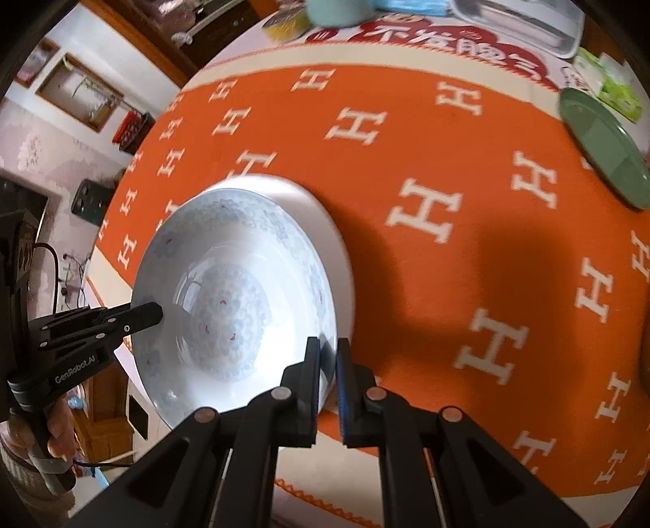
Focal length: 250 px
From the lens, the spot at pixel x=270, y=266 is about 151 mm away.
The spot at pixel x=166, y=355 has a depth from the camera of 169 mm.
Depth-wise, the spot at pixel x=197, y=261 exceeds the spot at pixel x=440, y=407 by 30 mm.
distance from the spot at pixel x=270, y=266 to the spot at pixel x=440, y=407 is roughly 149 mm
The distance of the spot at pixel x=197, y=261 from the spot at pixel x=125, y=317 is about 74 mm.
The Euclidean distance from the spot at pixel x=505, y=135 to the spot at pixel x=166, y=355 measures 361 mm.
The range from the camera to the spot at pixel x=258, y=240 is 153 mm.
